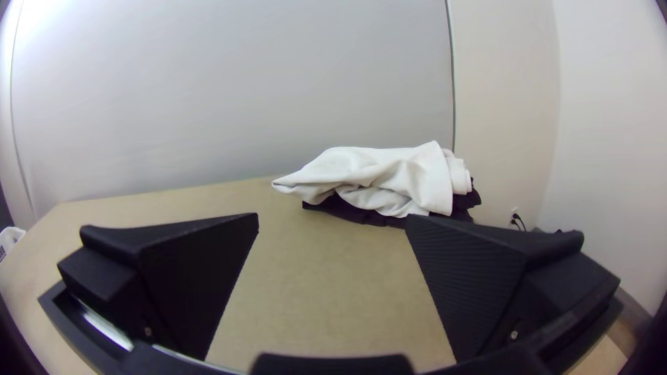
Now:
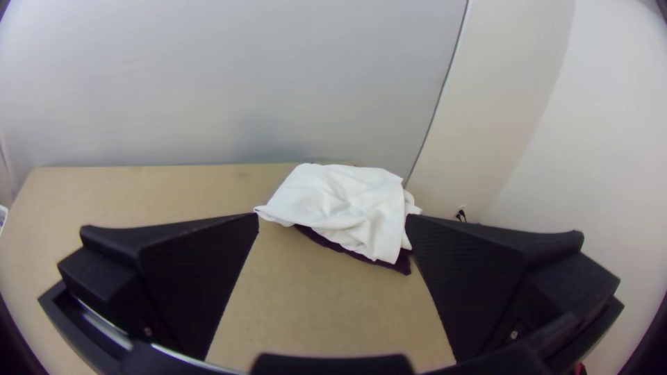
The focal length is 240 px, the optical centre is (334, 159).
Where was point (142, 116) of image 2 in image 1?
[165, 139]
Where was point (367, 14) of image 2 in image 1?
[360, 17]
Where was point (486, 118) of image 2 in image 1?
[507, 102]
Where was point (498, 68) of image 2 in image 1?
[499, 47]
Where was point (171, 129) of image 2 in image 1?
[193, 151]
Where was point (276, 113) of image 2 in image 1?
[296, 123]
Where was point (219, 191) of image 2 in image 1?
[242, 196]
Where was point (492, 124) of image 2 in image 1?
[515, 108]
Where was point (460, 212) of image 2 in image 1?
[515, 216]
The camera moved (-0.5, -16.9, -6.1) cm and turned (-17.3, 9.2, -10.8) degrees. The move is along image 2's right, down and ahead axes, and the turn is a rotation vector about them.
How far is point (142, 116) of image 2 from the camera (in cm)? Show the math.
In image 1: (165, 139)
Lens distortion: too large to triangulate
Depth ≈ 44.8 cm
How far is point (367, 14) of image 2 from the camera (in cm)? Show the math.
In image 1: (360, 17)
Lens distortion: too large to triangulate
Depth ≈ 48.9 cm
